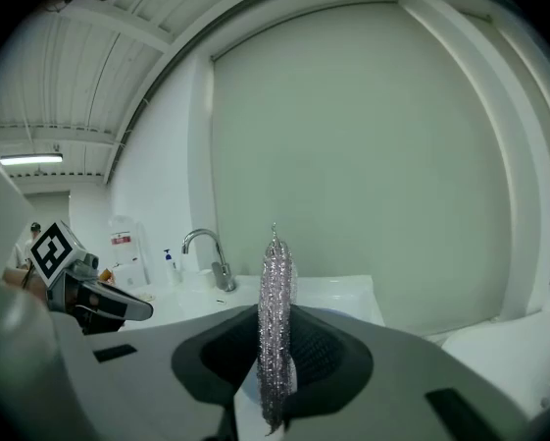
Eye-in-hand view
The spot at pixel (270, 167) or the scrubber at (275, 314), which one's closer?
The scrubber at (275, 314)

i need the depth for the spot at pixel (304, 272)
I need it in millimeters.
621mm

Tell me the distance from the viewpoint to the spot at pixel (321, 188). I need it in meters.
0.581m

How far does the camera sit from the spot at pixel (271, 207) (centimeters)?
68.2cm

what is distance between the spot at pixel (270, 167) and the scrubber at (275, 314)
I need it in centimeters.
66.9cm

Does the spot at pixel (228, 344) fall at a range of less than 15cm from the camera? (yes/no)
Yes

